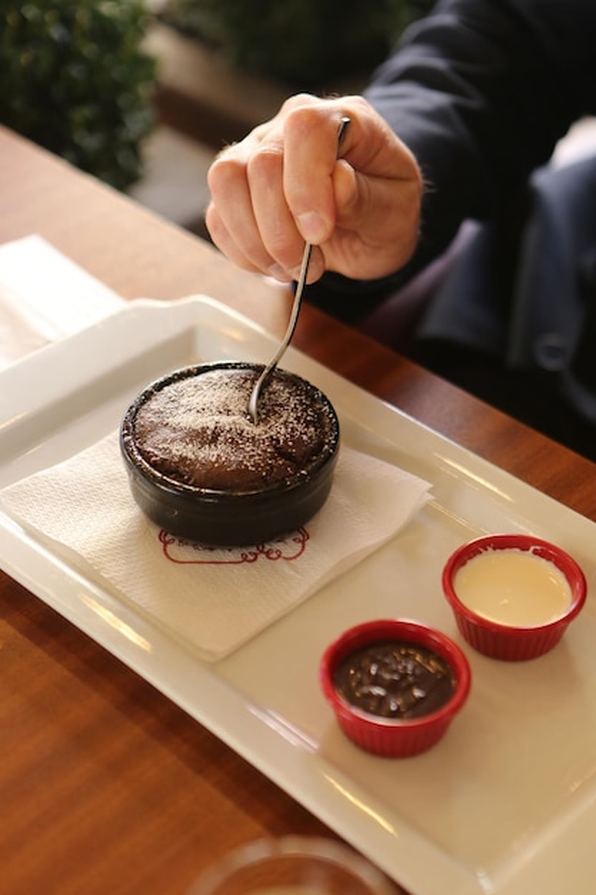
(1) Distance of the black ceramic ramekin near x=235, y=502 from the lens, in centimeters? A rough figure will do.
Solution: The depth is 71 centimeters.
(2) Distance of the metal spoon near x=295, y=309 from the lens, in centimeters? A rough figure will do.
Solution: The depth is 81 centimeters.
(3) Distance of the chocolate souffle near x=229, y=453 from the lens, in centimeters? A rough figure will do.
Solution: The depth is 73 centimeters.
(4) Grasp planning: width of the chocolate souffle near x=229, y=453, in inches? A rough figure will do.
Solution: My estimate is 4 inches.
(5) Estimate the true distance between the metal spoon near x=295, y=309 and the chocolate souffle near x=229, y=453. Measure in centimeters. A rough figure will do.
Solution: 10 centimeters or so.
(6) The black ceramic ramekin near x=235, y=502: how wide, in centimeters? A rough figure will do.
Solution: Just about 9 centimeters.
